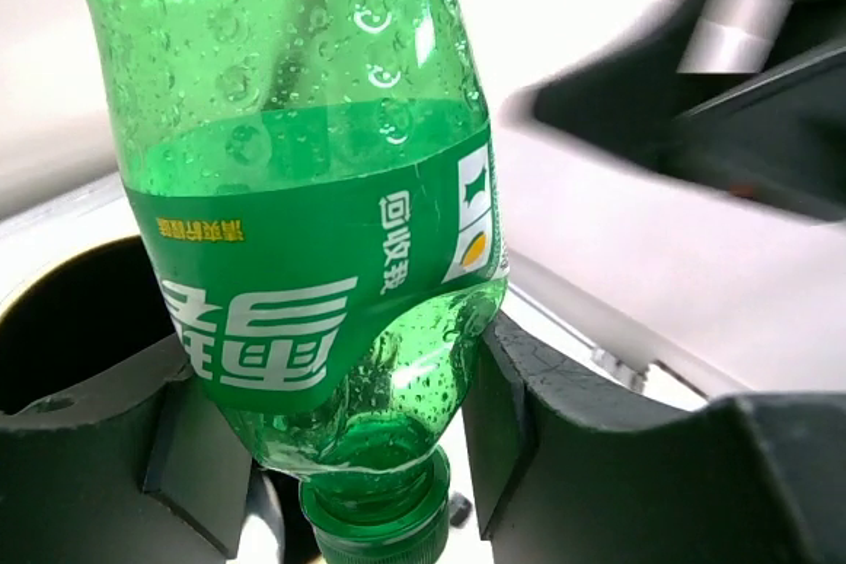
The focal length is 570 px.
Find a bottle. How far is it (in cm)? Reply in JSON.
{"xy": [300, 124], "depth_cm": 7.5}
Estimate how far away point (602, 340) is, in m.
0.87
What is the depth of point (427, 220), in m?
0.09
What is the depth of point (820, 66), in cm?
16.0
